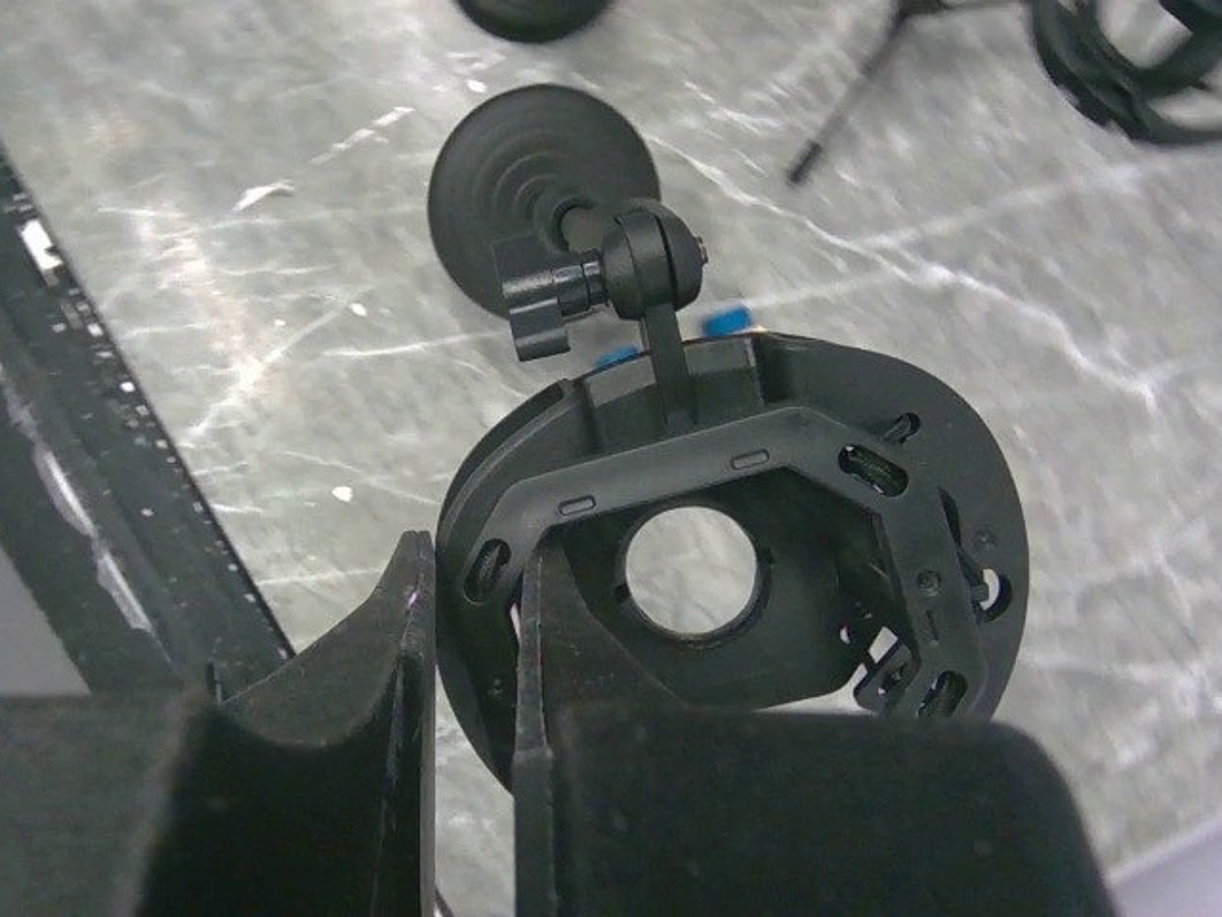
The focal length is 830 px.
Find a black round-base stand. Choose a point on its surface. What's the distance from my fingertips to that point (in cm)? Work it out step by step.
Where the fingertips would meet: at (490, 559), depth ≈ 14.9 cm
Black round-base stand: at (545, 157), depth ≈ 42.2 cm
Forward = object depth - fingertip depth = 42.2 - 14.9 = 27.3 cm
Right of the fingertips ≈ 1.7 cm
Down from the fingertips ≈ -17.0 cm
Straight-line distance = √(forward² + right² + down²) = √(27.3² + 1.7² + (-17.0)²) = 32.2 cm
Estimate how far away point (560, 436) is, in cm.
13.9
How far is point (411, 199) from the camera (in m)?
0.474
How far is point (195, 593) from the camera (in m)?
0.489
